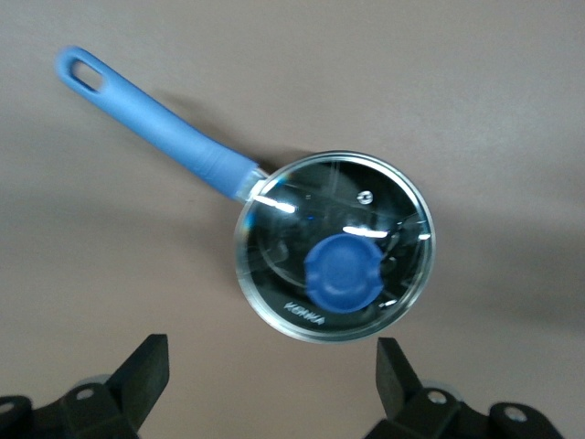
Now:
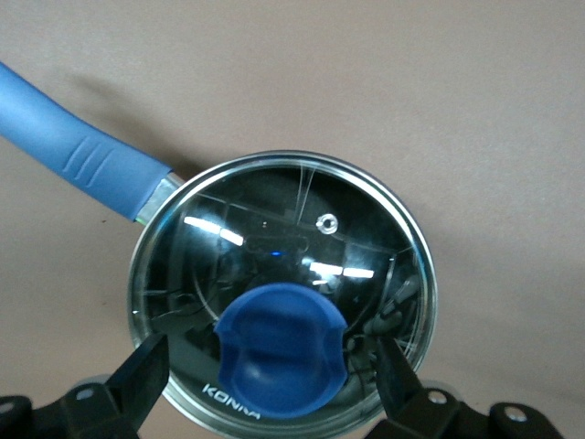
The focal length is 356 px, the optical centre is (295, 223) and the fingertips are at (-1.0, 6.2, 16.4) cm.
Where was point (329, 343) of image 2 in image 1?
[372, 267]
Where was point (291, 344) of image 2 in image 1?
[349, 269]
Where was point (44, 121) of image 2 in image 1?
[185, 137]
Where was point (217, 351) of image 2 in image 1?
[294, 282]
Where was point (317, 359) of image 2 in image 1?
[365, 277]
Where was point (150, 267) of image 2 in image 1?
[249, 231]
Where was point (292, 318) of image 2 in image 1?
[351, 253]
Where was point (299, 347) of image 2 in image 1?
[355, 270]
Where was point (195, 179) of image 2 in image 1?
[279, 172]
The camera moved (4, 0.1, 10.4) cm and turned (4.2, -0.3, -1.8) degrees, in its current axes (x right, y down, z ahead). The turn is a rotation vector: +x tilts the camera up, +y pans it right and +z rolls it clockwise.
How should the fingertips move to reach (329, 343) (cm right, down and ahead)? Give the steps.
Match in image 1: (372, 267)
Lens distortion: small
Without the rotation = (372, 267) rotated by (-4.2, 0.3, 1.8) degrees = (373, 296)
Parallax in y = 296 − 343 = -47 px
Pixels from centre = 296 − 223 = 73 px
Depth = (focal length × move down − pixels from centre × move ahead) / parallax = (356 × 0.1 − 73 × 10.4) / (-47) = (35.6 − 759.2) / (-47) = -723.6 / (-47) = 15.4 cm
Right of the camera = (x − centre x) × depth / focal length = (329 − 295) × 15.4 / 356 = 1.5 cm
Down from the camera = (y − centre y) × depth / focal length = (343 − 223) × 15.4 / 356 = 5.2 cm
Offset = (right, down, depth) − fingertips = (1.5, 5.2, 15.4) − (-1.0, 6.2, 16.4) = (2.5, -1.0, -1.0) cm
Would closing now pinch that exact spot? maybe
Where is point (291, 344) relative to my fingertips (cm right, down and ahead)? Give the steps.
Match in image 1: (349, 269)
Lens distortion: small
Without the rotation = (349, 269) rotated by (-4.2, 0.3, 1.8) degrees = (350, 298)
Parallax in x = 350 − 291 = 59 px
Pixels from centre = 350 − 295 = 55 px
Depth = (focal length × move right − pixels from centre × move ahead) / parallax = (356 × 4 − 55 × 10.4) / 59 = (1424 − 572) / 59 = 852 / 59 = 14.4 cm
Right of the camera = (x − centre x) × depth / focal length = (291 − 295) × 14.4 / 356 = -0.2 cm
Down from the camera = (y − centre y) × depth / focal length = (344 − 223) × 14.4 / 356 = 4.9 cm
Offset = (right, down, depth) − fingertips = (-0.2, 4.9, 14.4) − (-1.0, 6.2, 16.4) = (0.8, -1.3, -2.0) cm
Would closing now pinch that exact spot? maybe
